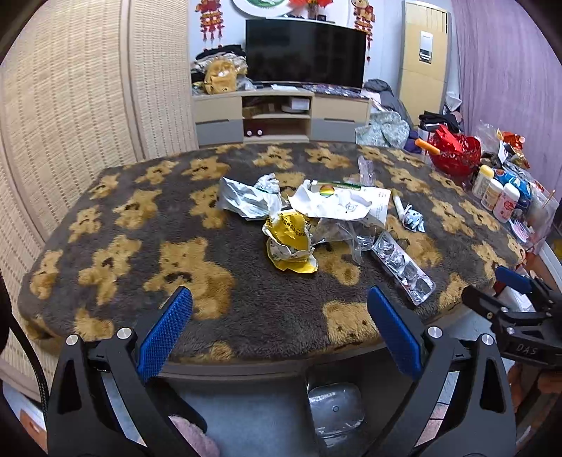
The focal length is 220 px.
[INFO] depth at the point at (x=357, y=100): 139 centimetres
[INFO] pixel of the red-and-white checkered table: Not visible
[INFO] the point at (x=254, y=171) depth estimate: 46 centimetres
